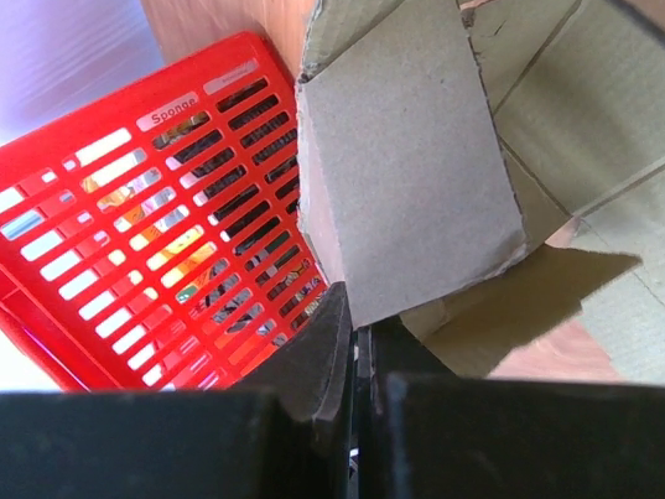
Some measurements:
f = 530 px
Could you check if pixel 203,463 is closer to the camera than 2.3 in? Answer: Yes.
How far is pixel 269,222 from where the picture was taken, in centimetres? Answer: ~39.3 cm.
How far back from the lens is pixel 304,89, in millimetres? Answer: ~124 mm.
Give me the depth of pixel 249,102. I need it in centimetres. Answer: ~36.8 cm.
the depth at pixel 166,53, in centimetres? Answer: ~66.8 cm.
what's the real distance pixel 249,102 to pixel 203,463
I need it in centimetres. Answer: ~35.9 cm.
